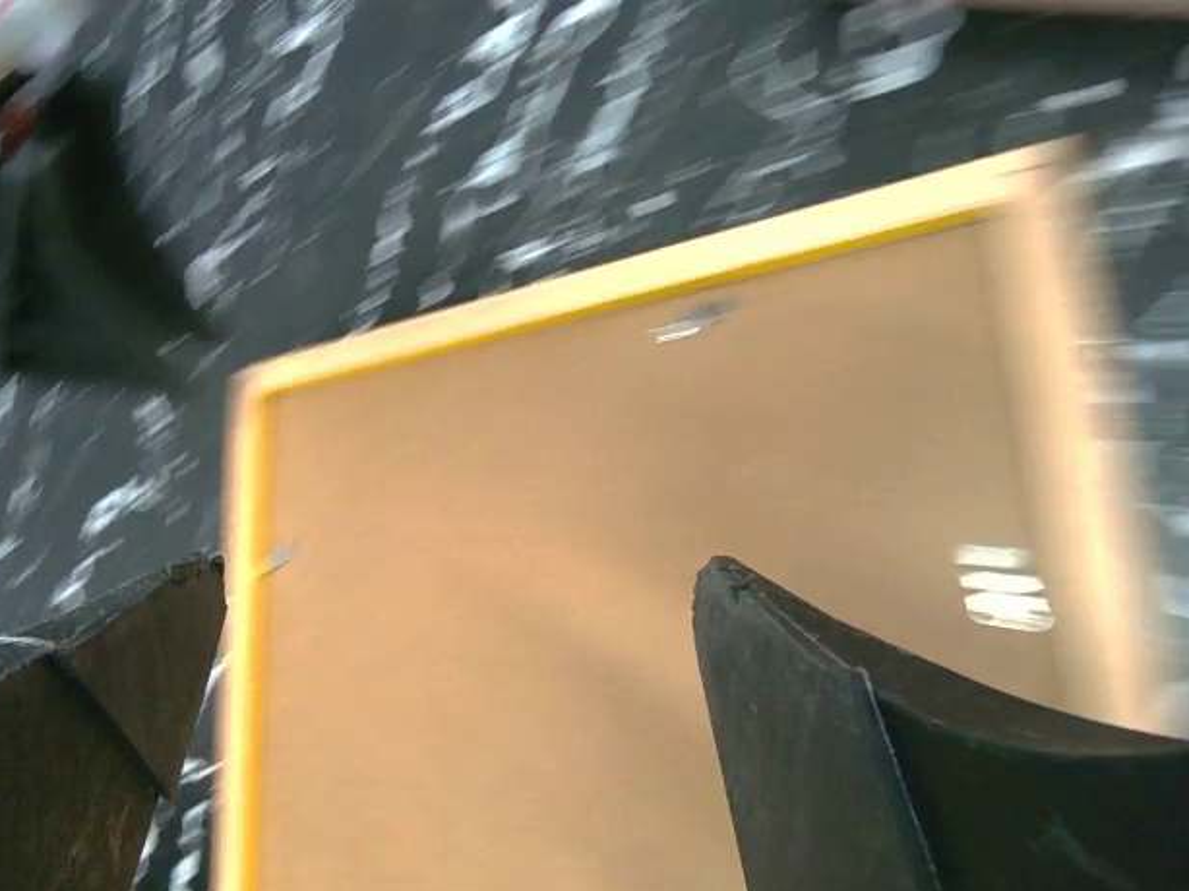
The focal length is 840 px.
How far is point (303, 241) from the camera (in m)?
0.42
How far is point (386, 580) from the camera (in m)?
0.35
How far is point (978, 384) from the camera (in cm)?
24.7
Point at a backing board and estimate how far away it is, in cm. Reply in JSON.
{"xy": [792, 396], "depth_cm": 27.4}
